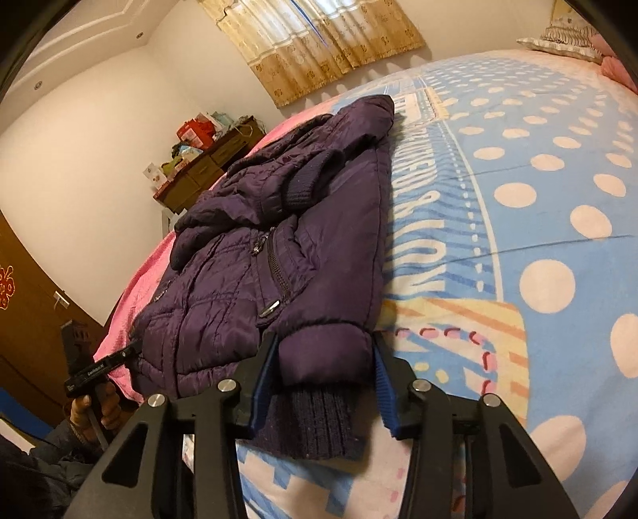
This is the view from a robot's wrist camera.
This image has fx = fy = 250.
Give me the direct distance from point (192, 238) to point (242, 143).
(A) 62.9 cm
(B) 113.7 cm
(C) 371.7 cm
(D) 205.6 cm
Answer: D
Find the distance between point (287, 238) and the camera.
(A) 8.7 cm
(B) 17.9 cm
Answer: B
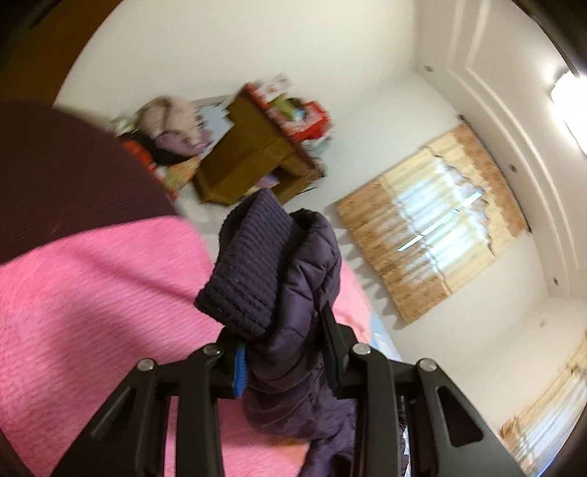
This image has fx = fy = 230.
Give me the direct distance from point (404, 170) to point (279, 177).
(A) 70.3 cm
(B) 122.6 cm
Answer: B
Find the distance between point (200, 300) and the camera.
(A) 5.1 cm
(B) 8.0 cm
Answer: B
